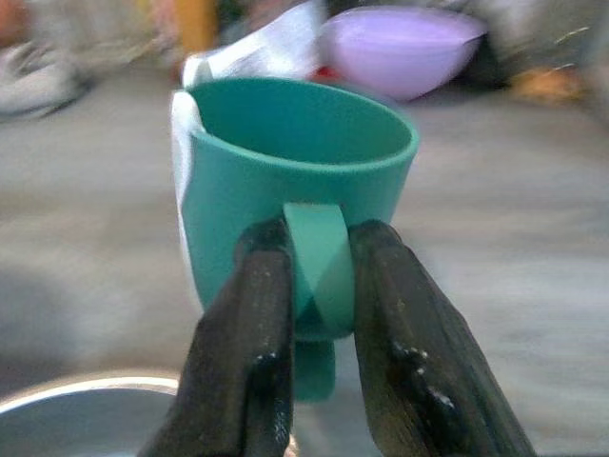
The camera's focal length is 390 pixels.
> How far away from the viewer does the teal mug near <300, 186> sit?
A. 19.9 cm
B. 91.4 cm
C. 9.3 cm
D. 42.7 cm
C
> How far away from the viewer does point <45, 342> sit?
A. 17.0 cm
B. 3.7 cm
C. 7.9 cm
A
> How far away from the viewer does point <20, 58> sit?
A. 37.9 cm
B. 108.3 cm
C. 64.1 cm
A
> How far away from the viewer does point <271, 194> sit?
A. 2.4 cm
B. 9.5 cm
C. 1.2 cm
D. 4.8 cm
B
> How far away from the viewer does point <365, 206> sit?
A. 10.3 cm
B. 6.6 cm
A
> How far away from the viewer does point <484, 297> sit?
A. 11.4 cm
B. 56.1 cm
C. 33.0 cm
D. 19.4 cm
D
